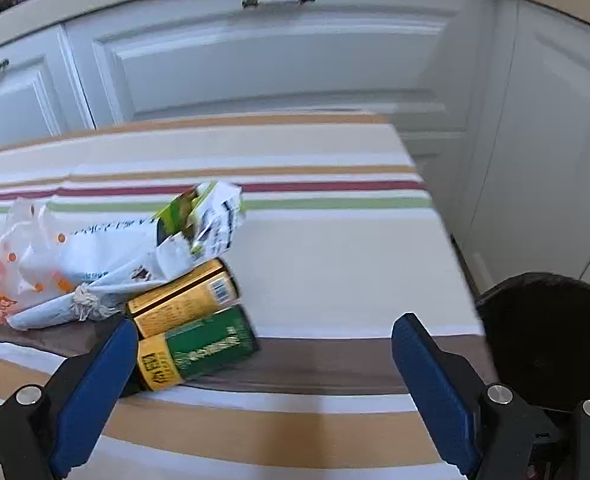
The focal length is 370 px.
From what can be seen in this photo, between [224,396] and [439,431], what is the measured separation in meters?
0.096

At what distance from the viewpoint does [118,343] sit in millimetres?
95

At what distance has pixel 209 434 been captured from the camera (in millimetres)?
132

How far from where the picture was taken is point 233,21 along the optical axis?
531 mm

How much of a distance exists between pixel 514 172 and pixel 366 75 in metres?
0.338

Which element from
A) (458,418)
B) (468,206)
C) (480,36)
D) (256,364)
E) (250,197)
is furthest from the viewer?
(468,206)

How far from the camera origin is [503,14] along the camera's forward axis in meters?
0.508

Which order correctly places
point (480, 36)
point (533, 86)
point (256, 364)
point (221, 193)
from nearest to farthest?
point (256, 364), point (221, 193), point (533, 86), point (480, 36)

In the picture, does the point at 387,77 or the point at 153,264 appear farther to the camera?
the point at 387,77

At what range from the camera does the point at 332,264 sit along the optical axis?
0.653 ft

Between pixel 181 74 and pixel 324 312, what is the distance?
0.571m

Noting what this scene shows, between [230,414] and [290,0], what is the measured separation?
576 mm

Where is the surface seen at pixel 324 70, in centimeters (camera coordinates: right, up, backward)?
(5.7, 30.2, -60.9)

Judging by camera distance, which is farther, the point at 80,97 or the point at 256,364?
the point at 80,97

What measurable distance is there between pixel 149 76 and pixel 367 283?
0.589 m

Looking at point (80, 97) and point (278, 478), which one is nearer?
point (278, 478)

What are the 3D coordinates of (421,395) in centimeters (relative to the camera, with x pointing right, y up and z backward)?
(3.6, -4.4, -9.4)

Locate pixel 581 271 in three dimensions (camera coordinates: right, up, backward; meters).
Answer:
(0.447, -0.055, -0.442)

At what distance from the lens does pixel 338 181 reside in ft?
0.839

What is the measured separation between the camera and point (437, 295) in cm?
17.9

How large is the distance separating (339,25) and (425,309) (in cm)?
55.0

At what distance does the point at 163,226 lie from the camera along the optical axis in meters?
0.184

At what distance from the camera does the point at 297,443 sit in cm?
13.0
